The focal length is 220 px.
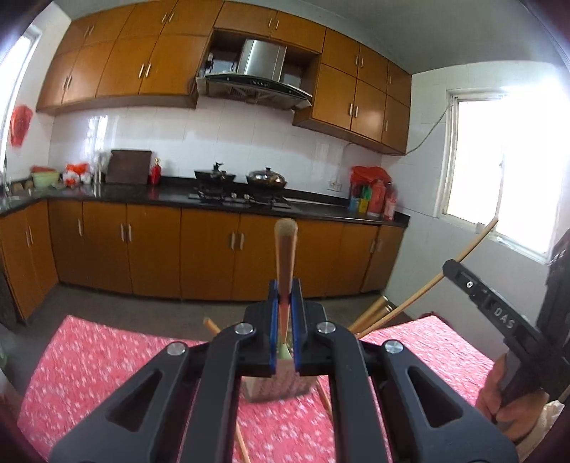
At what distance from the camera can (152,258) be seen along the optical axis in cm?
124.8

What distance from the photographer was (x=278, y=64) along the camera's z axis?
4.392 ft

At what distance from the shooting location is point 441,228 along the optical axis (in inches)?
59.44

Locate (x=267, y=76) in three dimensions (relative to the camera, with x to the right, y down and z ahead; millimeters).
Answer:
(-129, -1179, 1349)

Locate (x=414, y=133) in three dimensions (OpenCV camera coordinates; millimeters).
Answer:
(1303, -998, 1756)

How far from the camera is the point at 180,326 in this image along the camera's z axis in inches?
47.76

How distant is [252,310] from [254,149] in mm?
1883

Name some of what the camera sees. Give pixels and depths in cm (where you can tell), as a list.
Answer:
- counter (213, 245): 136.5 cm
- pale green perforated holder (274, 386): 30.4 cm
- red flowered cloth (106, 360)
- wooden chopstick (285, 256)

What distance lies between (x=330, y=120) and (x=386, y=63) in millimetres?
1032

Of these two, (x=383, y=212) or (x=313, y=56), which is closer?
(x=313, y=56)

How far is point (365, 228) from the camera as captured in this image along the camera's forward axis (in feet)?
5.627

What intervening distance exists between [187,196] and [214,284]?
642 millimetres

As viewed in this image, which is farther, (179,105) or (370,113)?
(370,113)

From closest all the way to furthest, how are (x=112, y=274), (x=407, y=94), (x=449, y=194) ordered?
(x=112, y=274) < (x=449, y=194) < (x=407, y=94)

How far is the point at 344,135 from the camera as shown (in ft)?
5.941

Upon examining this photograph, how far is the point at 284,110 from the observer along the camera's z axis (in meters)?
1.764

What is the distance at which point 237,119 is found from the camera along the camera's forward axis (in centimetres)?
166.7

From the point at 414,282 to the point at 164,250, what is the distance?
2060 mm
